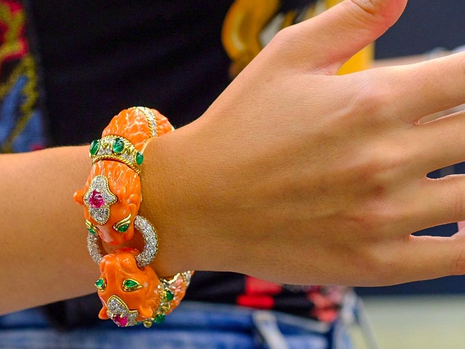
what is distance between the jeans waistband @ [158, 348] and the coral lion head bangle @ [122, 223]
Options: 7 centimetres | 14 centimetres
14 centimetres
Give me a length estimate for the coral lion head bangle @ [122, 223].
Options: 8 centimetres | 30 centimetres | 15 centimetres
8 centimetres
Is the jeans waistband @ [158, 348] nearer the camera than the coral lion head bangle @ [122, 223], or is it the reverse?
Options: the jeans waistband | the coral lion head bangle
the coral lion head bangle
